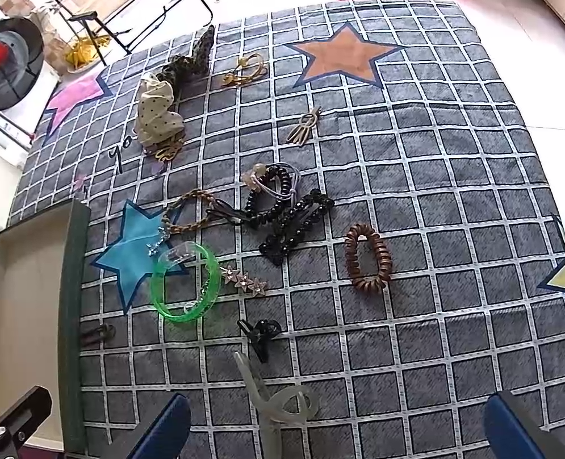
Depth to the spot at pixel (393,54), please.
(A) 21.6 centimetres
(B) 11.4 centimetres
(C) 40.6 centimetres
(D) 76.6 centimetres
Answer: (C)
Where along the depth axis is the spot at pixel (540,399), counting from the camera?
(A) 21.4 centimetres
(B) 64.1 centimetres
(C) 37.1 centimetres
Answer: (A)
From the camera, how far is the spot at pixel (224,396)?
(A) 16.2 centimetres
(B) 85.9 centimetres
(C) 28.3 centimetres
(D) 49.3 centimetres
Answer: (C)
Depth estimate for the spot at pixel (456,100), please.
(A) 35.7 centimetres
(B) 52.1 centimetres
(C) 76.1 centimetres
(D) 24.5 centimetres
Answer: (A)
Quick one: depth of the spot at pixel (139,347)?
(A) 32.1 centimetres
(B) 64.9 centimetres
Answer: (A)
